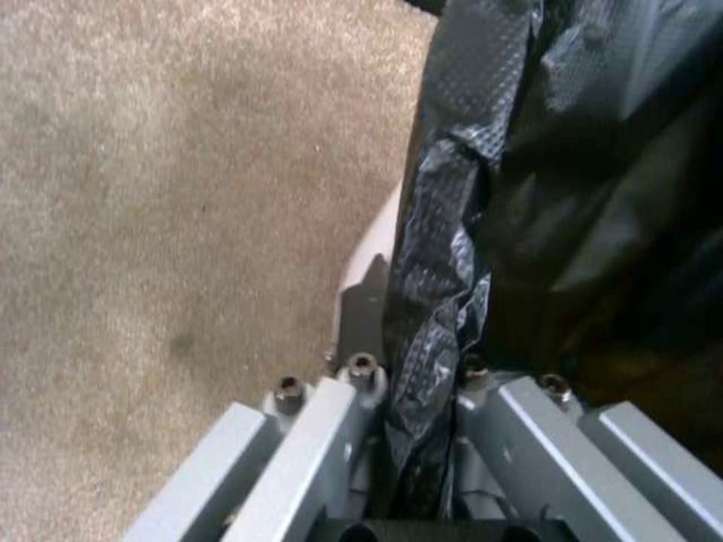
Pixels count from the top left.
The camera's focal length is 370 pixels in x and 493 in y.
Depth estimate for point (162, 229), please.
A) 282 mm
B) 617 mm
A)

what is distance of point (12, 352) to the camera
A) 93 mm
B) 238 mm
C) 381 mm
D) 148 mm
B)

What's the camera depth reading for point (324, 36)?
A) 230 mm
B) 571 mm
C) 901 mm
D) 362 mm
D)

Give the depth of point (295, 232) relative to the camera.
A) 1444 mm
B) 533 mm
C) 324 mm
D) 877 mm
C)

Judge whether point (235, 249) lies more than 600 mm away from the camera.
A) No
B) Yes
A)

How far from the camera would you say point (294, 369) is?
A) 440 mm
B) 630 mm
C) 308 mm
C)

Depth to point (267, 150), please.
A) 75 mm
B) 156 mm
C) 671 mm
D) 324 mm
D)

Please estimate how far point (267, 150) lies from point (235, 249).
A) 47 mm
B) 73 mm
B)

